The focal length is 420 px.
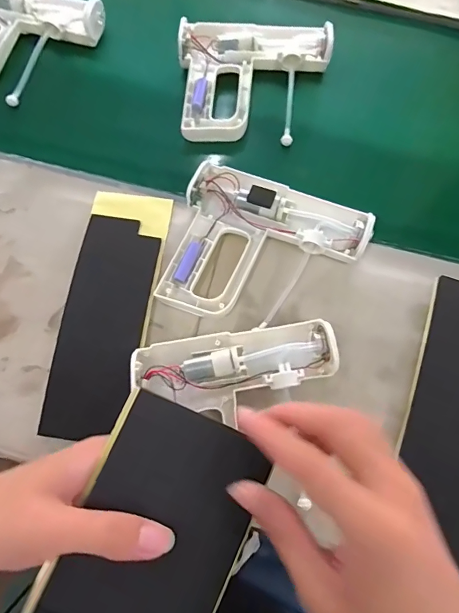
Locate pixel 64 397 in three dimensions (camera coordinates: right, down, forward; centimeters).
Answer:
(-17.9, 9.8, 45.3)

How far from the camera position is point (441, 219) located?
63.1 centimetres

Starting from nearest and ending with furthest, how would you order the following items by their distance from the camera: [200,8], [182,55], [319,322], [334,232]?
[319,322] → [334,232] → [182,55] → [200,8]

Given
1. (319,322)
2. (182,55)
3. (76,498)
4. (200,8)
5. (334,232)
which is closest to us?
(76,498)

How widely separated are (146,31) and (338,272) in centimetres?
49.1

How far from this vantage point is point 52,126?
61.6cm

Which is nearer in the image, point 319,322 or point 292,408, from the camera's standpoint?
point 292,408

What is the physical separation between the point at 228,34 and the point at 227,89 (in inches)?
3.29

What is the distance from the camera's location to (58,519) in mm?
211

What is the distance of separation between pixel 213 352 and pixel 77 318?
0.530ft

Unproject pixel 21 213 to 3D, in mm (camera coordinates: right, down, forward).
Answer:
(-261, -116, 524)

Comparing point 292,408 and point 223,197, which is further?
point 223,197

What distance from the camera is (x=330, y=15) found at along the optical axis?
66.0 centimetres

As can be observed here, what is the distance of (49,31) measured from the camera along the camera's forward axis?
0.594 metres

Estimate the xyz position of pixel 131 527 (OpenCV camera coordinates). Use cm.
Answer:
(-5.1, 11.5, 21.7)

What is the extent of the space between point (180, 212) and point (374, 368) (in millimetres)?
298

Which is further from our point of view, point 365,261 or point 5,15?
point 5,15

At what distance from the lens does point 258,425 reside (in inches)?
8.83

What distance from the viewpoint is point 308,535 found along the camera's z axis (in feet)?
0.674

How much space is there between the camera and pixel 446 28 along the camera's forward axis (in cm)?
65.1

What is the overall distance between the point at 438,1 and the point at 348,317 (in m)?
0.538

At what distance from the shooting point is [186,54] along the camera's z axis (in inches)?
22.82

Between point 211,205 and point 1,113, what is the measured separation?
1.161 ft
